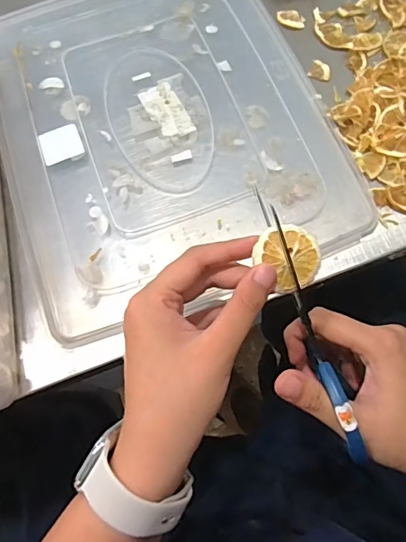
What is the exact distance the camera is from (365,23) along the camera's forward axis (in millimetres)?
443

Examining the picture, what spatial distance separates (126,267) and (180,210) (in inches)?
2.60

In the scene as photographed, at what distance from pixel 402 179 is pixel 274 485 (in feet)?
0.995

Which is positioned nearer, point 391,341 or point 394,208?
point 391,341

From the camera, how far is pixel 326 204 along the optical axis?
38.4cm

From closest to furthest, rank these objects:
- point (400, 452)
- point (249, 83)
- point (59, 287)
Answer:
1. point (400, 452)
2. point (59, 287)
3. point (249, 83)

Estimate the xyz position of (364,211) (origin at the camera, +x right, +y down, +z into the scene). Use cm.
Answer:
(13.5, -5.0, 37.9)

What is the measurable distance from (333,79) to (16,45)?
0.317 metres

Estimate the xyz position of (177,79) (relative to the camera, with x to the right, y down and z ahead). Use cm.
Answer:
(-2.4, -18.3, 42.5)

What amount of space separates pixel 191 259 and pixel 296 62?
0.861ft

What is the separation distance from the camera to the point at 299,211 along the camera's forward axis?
0.383m

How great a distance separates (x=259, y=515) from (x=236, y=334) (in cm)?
24.9

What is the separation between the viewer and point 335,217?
380 millimetres

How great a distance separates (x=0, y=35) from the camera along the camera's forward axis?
45.2 cm

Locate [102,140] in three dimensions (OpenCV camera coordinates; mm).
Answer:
(-91, -118, 410)

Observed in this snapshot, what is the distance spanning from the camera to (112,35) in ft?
1.480

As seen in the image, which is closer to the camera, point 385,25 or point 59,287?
point 59,287

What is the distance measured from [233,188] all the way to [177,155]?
2.30 inches

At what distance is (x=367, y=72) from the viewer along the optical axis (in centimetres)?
41.9

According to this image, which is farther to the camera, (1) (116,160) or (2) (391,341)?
(1) (116,160)

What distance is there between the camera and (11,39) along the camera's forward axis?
45.1 cm

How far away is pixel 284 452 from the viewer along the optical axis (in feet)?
1.621

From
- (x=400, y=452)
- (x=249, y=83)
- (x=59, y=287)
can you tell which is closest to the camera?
(x=400, y=452)
